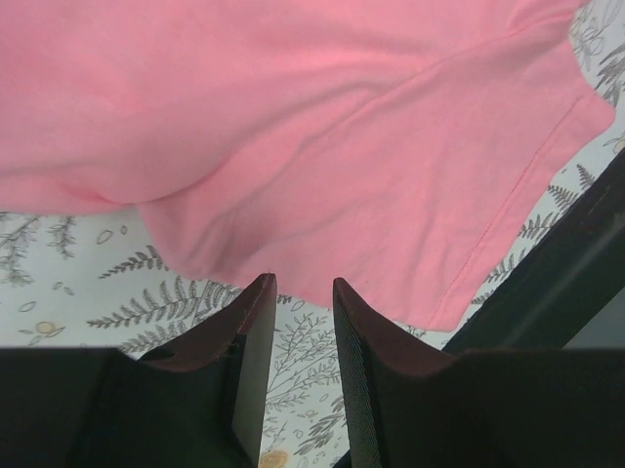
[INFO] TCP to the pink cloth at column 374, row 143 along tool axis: 7.5 cm
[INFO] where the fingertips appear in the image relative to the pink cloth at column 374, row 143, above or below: below
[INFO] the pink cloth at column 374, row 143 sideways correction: right 3.5 cm
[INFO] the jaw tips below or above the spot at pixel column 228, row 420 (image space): above
